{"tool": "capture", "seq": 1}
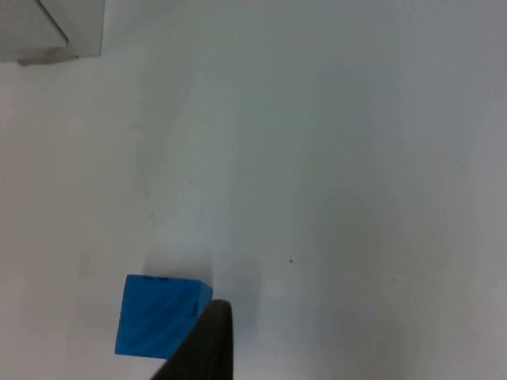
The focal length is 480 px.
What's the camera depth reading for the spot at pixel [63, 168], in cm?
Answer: 39.1 cm
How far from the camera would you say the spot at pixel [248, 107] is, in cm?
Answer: 39.3 cm
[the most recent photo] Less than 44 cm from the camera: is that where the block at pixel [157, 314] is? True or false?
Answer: true
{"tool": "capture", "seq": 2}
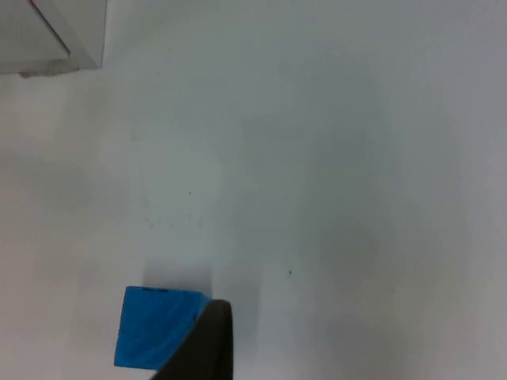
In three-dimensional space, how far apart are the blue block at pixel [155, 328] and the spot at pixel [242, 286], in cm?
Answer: 7.7 cm
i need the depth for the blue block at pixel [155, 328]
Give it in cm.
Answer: 30.3 cm
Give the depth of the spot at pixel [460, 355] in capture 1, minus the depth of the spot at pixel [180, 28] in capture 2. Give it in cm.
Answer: -10.2 cm
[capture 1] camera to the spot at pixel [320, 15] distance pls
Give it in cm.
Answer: 41.3 cm
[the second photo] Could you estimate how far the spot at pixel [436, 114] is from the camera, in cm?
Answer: 38.5 cm
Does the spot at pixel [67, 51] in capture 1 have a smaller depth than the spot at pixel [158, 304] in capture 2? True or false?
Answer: false
